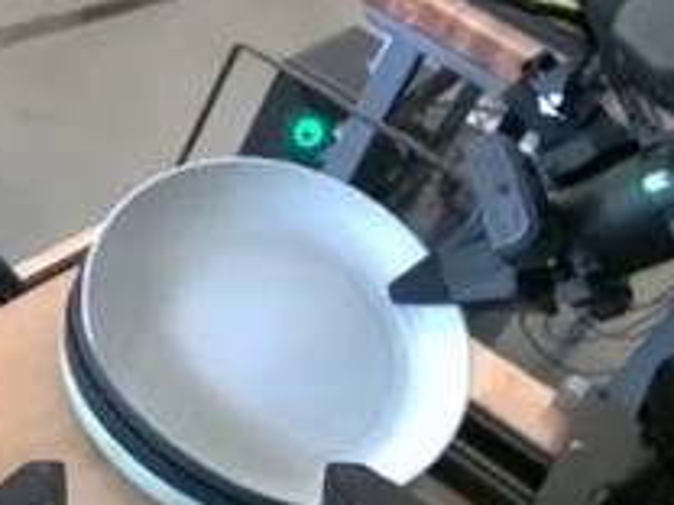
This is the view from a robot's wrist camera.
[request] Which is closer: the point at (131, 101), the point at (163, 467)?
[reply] the point at (163, 467)
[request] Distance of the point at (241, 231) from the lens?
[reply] 0.585 m
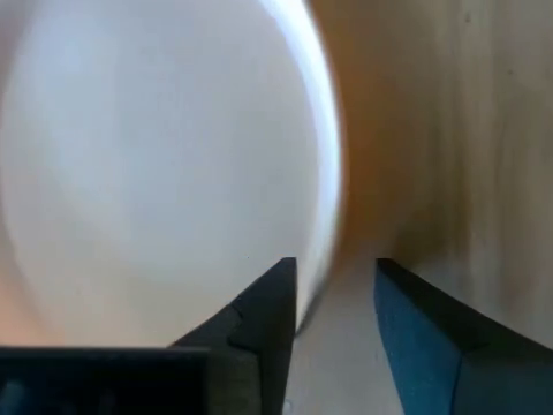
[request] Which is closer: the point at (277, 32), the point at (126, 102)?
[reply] the point at (277, 32)
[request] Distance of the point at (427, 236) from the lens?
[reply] 0.104 m
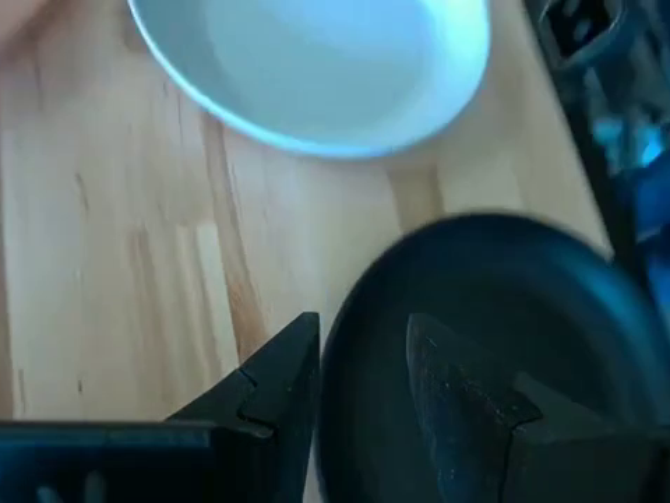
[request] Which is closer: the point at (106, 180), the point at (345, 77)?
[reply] the point at (106, 180)
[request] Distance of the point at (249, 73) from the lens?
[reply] 0.240 m
